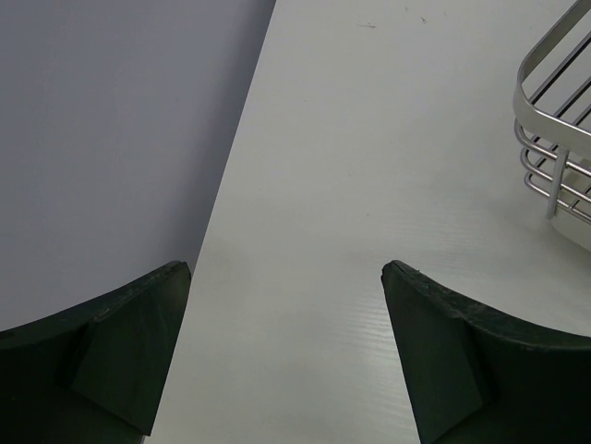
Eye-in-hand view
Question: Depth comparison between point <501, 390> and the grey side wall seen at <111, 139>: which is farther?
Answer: grey side wall seen at <111, 139>

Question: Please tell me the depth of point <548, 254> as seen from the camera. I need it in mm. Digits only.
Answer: 231

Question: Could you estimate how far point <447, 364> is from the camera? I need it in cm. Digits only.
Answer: 8.9

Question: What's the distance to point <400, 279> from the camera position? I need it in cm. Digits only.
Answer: 12.8

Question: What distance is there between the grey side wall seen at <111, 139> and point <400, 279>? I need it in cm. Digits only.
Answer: 26.5

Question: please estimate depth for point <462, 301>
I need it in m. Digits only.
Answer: 0.098

